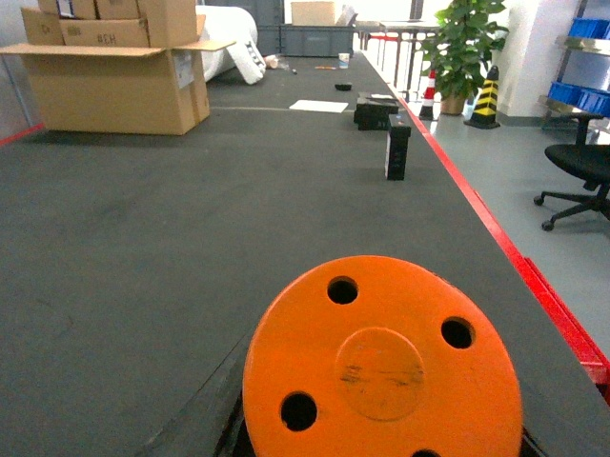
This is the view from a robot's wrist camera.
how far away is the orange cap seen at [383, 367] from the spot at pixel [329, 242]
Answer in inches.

24.2

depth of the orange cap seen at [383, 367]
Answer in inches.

2.6

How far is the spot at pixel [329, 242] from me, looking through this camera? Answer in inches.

26.8

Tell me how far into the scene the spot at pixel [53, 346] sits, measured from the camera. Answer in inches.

18.5

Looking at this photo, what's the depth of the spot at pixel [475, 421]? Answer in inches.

2.5

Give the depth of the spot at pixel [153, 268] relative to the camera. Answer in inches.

23.8

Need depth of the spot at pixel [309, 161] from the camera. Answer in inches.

40.0

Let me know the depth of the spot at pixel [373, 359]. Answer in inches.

2.6

